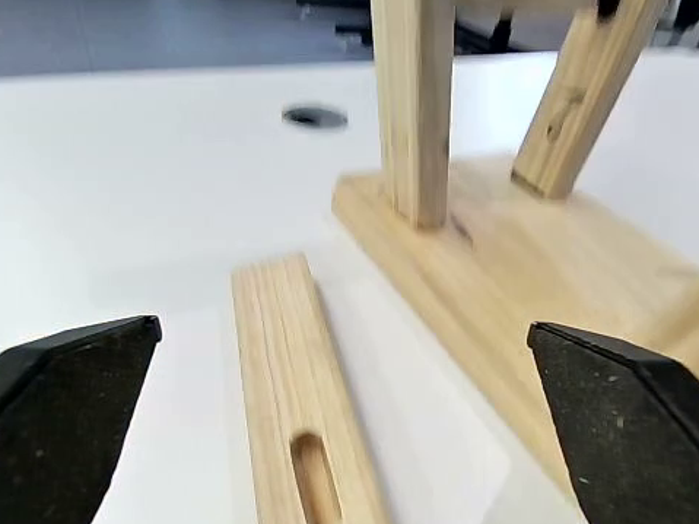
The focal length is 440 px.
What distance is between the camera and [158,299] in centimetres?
20.9

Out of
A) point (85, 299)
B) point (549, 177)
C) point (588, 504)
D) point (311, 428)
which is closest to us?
point (588, 504)

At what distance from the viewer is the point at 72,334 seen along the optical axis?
0.077 metres

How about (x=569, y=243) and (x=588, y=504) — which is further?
(x=569, y=243)

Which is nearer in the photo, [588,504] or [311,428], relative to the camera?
[588,504]

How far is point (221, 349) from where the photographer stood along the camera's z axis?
190 millimetres

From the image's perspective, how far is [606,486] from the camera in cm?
6.8

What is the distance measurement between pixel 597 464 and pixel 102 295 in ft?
0.687

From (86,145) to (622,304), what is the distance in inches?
13.44

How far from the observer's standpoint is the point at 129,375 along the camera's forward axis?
0.086 meters

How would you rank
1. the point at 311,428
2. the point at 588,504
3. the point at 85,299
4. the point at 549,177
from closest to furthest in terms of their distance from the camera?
the point at 588,504, the point at 311,428, the point at 85,299, the point at 549,177

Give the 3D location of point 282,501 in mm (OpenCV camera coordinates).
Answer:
(-20, 70, 125)

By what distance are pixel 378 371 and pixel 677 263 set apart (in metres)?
0.168

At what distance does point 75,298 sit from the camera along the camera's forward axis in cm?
20.6

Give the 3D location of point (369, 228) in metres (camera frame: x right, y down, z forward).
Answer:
(0.011, -0.018, 0.239)

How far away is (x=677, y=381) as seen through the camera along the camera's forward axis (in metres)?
0.062

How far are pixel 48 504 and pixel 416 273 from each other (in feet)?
0.548

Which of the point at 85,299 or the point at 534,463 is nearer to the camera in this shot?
the point at 534,463

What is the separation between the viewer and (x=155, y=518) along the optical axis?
0.136 m

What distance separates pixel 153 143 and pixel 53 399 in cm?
29.8

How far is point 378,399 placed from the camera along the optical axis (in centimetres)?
17.6

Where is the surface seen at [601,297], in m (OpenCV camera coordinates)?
(0.115, 0.016, 0.200)

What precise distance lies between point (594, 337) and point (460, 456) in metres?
0.098
